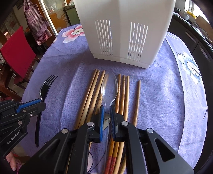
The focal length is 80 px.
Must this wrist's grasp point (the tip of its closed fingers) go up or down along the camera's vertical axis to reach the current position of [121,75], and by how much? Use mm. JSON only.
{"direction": "up", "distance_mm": 60}

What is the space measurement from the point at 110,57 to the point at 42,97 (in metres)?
0.157

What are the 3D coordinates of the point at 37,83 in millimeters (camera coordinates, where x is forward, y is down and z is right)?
(177, -13, -199)

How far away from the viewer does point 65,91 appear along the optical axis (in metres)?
0.154

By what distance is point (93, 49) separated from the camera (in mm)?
156

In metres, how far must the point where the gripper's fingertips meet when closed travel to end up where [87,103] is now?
0.035

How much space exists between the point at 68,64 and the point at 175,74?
0.268 metres

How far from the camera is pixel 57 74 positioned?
7.01 inches

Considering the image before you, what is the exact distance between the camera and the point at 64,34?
284mm

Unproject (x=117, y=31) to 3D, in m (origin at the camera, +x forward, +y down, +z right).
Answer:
(0.101, -0.083, 0.018)

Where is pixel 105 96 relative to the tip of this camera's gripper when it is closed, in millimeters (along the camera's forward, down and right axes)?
(11, -23, -1)

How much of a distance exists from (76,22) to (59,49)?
1.449m

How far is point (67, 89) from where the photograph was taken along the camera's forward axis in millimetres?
155

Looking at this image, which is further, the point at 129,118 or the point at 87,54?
the point at 87,54

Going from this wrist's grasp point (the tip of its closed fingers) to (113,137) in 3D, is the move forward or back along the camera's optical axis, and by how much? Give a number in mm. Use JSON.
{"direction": "back", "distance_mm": 64}

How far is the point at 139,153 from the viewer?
4.0 cm

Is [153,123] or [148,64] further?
[148,64]

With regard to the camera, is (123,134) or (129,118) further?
(129,118)

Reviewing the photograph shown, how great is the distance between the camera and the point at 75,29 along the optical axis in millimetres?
282

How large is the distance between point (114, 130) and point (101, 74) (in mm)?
114

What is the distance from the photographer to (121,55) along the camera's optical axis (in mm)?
147

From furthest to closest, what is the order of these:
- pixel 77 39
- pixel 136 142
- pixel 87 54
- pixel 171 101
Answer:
1. pixel 77 39
2. pixel 87 54
3. pixel 171 101
4. pixel 136 142

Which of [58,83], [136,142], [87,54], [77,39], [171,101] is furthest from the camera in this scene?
[77,39]

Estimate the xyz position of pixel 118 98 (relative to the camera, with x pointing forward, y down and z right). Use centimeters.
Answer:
(13.6, 1.6, 2.2)

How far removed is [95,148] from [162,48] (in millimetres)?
299

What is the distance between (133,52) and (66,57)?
0.176 m

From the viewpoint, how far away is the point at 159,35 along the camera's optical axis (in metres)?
0.077
